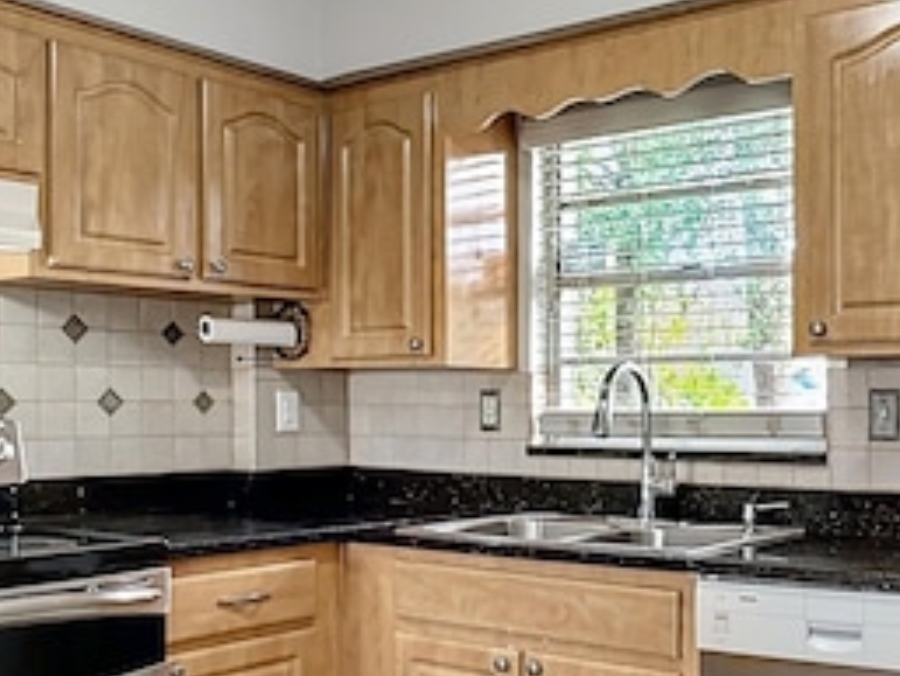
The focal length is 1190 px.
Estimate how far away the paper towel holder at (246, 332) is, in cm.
334.3
